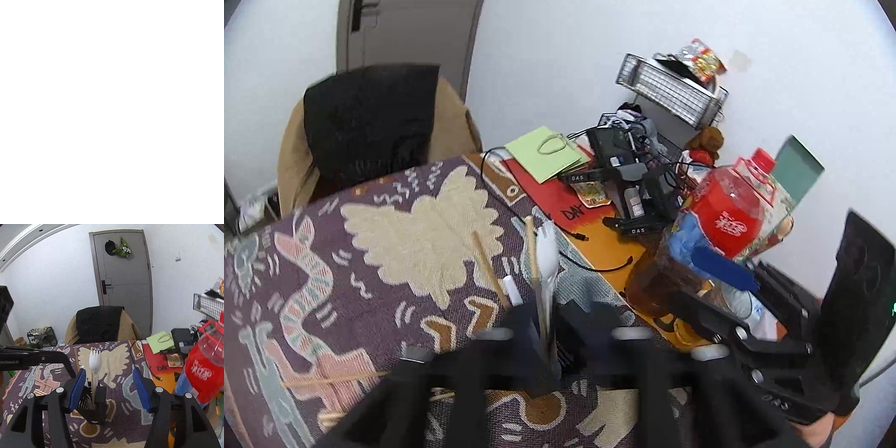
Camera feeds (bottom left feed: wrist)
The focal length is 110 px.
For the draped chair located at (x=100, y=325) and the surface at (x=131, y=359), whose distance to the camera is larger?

the draped chair located at (x=100, y=325)

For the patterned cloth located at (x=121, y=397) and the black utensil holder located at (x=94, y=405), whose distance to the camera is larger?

the patterned cloth

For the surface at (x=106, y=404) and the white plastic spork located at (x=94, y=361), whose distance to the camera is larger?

the surface at (x=106, y=404)

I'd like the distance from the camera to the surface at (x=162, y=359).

42.3 centimetres

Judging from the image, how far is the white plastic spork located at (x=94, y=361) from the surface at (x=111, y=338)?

42.7 centimetres

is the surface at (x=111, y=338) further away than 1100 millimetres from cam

no

